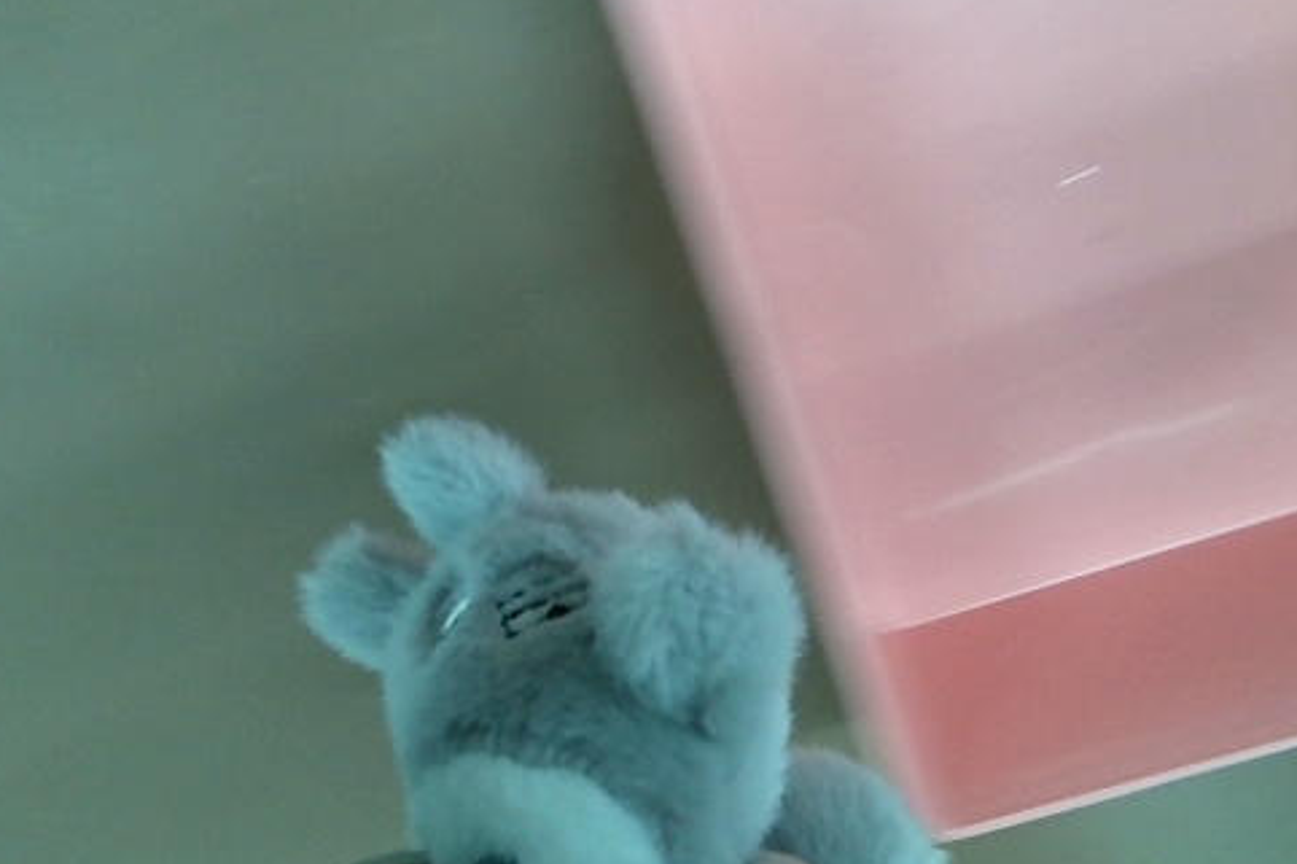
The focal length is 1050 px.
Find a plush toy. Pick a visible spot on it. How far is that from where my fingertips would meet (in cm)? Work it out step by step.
Where the fingertips would meet: at (588, 803), depth ≈ 16.4 cm
Plush toy: at (582, 655), depth ≈ 13.0 cm
Ahead = object depth − fingertip depth = 13.0 − 16.4 = -3.4 cm
Right of the fingertips ≈ 0.2 cm
Down from the fingertips ≈ -3.1 cm
Straight-line distance = √(ahead² + right² + down²) = √((-3.4)² + 0.2² + (-3.1)²) = 4.6 cm
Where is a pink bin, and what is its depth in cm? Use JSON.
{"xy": [1077, 98], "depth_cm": 33.3}
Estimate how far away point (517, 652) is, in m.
0.131
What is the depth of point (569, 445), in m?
0.380
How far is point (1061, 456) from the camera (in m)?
0.382
